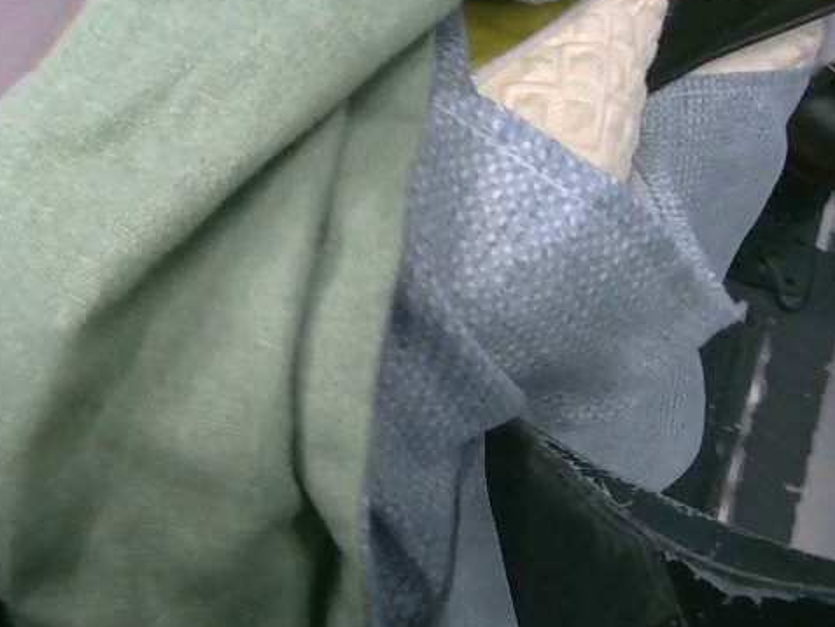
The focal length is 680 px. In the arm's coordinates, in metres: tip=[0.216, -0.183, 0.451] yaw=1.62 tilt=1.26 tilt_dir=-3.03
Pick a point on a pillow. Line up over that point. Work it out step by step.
Pillow: pixel (590, 67)
Where the gripper would land: (390, 567)
Error right in the image ≈ 0.077 m
Error up in the image ≈ 0.086 m
Image right, in the arm's axes = (cos(yaw), sin(yaw)) = (cos(1.62), sin(1.62)) = (-0.049, 0.999)
Image up, in the arm's axes = (-sin(yaw), cos(yaw)) = (-0.999, -0.049)
Move = error right × image right + error up × image up = 0.077 × (-0.049, 0.999) + 0.086 × (-0.999, -0.049) = (-0.090, 0.073) m
Goal = tip + move = (0.216, -0.183) + (-0.090, 0.073) = (0.126, -0.110) m
Length of the move = √((-0.090)² + 0.073²) = 0.116 m
Lined up already (within 0.02 m)? 0.116 ≥ 0.02, so no
